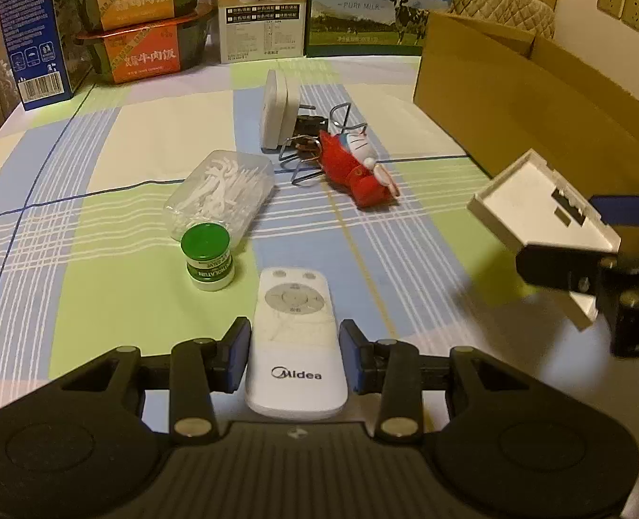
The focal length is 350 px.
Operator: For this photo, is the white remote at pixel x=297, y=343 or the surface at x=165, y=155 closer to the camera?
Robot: The white remote at pixel x=297, y=343 is closer.
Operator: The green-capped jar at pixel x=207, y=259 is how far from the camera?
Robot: 20.1 cm.
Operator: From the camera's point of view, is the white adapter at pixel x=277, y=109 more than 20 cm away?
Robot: Yes
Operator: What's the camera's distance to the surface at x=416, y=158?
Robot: About 34.0 cm from the camera.
